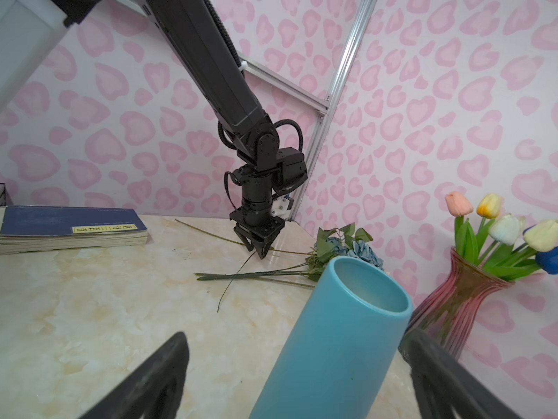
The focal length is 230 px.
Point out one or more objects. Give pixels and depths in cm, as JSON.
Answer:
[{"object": "vase", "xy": [338, 345], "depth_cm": 16.8}, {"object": "blue book", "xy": [69, 229], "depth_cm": 42.7}]

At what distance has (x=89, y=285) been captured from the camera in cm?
36.4

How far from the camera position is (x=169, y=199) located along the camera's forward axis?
0.685 meters

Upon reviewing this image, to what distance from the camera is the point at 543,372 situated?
380mm

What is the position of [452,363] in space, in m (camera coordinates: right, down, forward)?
(0.055, 0.046, 0.070)

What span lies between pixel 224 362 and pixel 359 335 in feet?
0.772

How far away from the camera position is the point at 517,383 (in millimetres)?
405

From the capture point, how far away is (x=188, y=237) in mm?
553

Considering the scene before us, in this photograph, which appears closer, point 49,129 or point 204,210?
point 49,129

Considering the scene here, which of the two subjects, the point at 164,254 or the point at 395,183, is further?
the point at 395,183

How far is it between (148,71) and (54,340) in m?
0.498

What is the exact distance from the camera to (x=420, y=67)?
1.951 ft

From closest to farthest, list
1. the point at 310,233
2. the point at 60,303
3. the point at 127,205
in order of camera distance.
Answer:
the point at 60,303 < the point at 127,205 < the point at 310,233

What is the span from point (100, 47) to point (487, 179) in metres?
0.832

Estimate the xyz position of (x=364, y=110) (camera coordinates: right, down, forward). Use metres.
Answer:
(0.270, -0.291, 0.716)

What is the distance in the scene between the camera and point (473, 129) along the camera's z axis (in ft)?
1.623

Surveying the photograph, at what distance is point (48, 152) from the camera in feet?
1.703

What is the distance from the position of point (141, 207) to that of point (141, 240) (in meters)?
0.215
